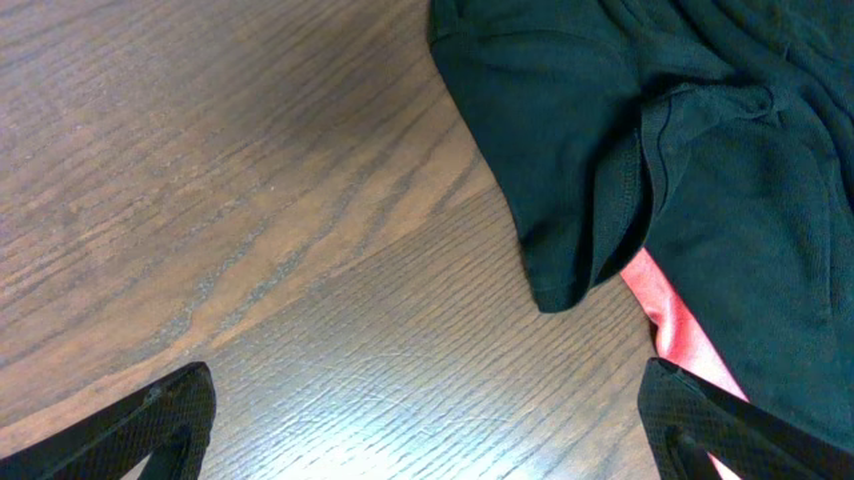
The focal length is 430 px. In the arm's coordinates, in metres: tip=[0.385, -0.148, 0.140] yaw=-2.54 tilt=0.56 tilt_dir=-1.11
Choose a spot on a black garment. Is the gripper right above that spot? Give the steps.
Black garment: at (657, 111)
Spot straight below the gripper: (400, 332)
Gap right in the picture ≈ 0.138 m
Gap up in the picture ≈ 0.121 m
Picture right, in the arm's axes = (cos(yaw), sin(yaw)) = (cos(-2.54), sin(-2.54)) = (-0.824, -0.566)
Picture up, in the arm's axes = (-sin(yaw), cos(yaw)) = (0.566, -0.824)
Move = gap right * picture right + gap up * picture up = 0.138 * (-0.824, -0.566) + 0.121 * (0.566, -0.824) = (-0.045, -0.178) m
Goal = tip + move = (0.385, -0.148) + (-0.045, -0.178) = (0.340, -0.326) m
Distance to move = sqrt((-0.045)^2 + (-0.178)^2) = 0.184 m
Lined up (within 0.02 m)? 0.184 >= 0.02, so no
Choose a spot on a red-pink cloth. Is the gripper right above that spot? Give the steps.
Red-pink cloth: at (683, 346)
Spot straight below the gripper: (400, 332)
Gap right in the picture ≈ 0.165 m
Gap up in the picture ≈ -0.008 m
Picture right, in the arm's axes = (cos(yaw), sin(yaw)) = (cos(-2.54), sin(-2.54)) = (-0.824, -0.566)
Picture up, in the arm's axes = (-sin(yaw), cos(yaw)) = (0.566, -0.824)
Move = gap right * picture right + gap up * picture up = 0.165 * (-0.824, -0.566) + (-0.008) * (0.566, -0.824) = (-0.140, -0.087) m
Goal = tip + move = (0.385, -0.148) + (-0.140, -0.087) = (0.245, -0.235) m
Distance to move = sqrt((-0.140)^2 + (-0.087)^2) = 0.165 m
Lined up (within 0.02 m)? 0.165 >= 0.02, so no
